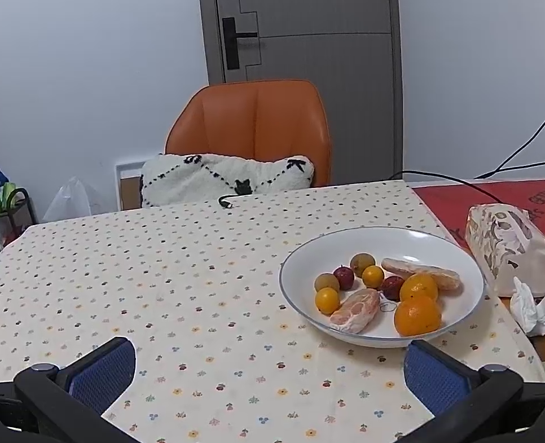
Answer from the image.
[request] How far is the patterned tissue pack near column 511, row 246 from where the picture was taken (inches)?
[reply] 15.5 inches
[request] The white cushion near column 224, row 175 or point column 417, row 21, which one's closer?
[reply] The white cushion near column 224, row 175
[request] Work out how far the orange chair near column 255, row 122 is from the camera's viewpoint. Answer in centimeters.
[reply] 116.3 centimeters
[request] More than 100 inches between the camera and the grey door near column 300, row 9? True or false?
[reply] False
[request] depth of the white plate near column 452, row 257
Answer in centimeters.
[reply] 43.1 centimeters
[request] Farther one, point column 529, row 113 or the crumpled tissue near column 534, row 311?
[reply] Point column 529, row 113
